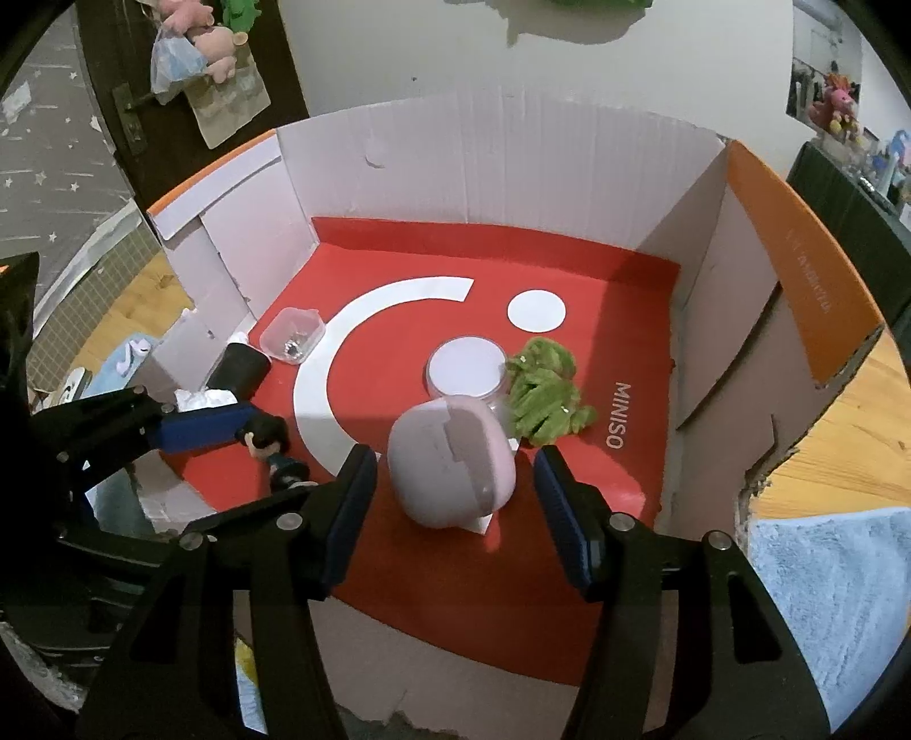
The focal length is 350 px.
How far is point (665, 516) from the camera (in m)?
0.113
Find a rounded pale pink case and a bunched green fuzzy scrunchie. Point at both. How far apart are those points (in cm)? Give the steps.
Rounded pale pink case: at (449, 461), depth ≈ 11.9 cm
Bunched green fuzzy scrunchie: at (543, 390), depth ≈ 12.8 cm
Gap in the image plane ≈ 4.3 cm
Depth gap = 12.8 - 11.9 = 0.9 cm
Distance = √(gap in the image plane² + depth gap²) = √(4.3² + 0.9²) = 4.4 cm
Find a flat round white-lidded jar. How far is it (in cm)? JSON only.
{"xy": [467, 368], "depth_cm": 16.1}
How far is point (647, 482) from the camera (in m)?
0.123
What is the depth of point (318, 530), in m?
0.074
